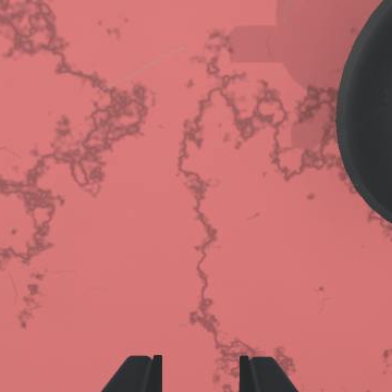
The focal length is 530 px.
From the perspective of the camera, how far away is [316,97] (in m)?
0.178

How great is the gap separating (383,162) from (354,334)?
0.249 ft

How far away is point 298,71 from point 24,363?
0.497 ft

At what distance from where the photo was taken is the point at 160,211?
0.624 ft

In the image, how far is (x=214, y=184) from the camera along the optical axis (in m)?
0.187

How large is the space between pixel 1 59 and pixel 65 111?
0.025m

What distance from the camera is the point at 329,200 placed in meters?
0.192

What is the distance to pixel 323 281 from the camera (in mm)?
204

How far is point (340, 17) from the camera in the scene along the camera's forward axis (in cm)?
16.9

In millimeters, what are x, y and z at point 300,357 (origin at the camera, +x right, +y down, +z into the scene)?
(43, 66, 216)

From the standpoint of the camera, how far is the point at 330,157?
0.609 ft

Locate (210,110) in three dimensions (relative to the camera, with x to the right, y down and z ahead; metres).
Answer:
(0.005, -0.029, 0.178)

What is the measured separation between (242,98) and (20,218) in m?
0.088

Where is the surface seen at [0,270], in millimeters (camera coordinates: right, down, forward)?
(-71, 27, 196)

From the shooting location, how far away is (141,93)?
17.5cm

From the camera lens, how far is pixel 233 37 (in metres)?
0.170
